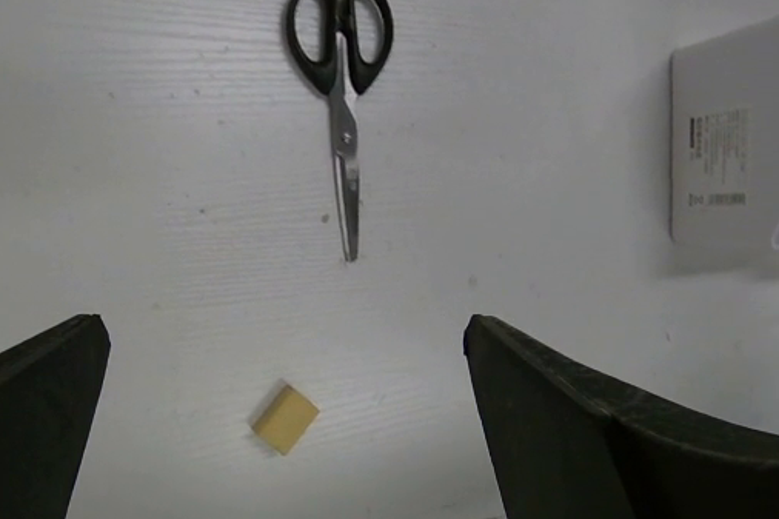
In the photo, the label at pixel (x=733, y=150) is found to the right of the gripper.
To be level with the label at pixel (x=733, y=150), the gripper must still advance 221mm.
